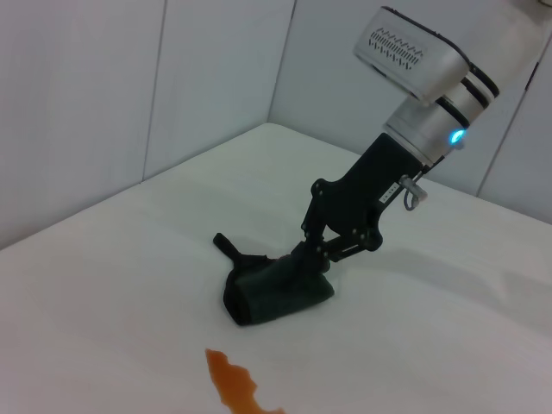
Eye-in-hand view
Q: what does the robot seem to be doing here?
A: It looks like the arm is gripping or reaching for a dark item on the white surface.
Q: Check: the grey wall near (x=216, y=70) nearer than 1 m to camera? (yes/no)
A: Yes.
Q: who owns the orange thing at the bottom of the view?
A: I can't tell who owns it from the photo.
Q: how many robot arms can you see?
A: One robot arm is visible.
